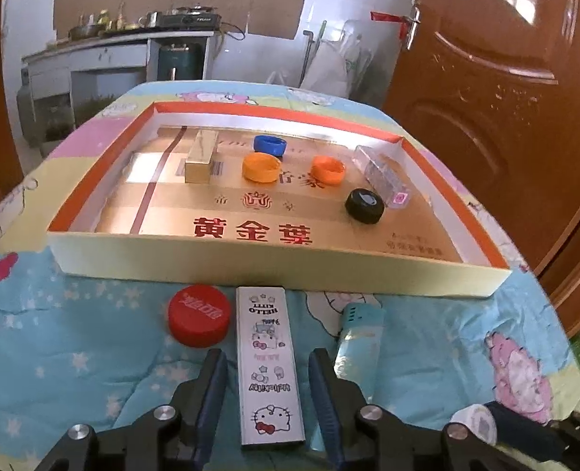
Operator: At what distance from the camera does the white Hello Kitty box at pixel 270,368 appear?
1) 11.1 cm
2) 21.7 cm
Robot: 1
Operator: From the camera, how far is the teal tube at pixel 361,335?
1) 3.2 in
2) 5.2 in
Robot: 2
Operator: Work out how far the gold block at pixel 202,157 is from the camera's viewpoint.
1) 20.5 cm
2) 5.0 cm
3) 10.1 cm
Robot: 1
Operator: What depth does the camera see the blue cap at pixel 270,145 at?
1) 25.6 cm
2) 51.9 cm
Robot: 1
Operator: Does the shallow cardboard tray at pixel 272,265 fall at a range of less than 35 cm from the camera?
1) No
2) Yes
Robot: 2
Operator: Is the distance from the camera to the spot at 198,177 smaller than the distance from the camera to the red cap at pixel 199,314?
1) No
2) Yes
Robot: 1
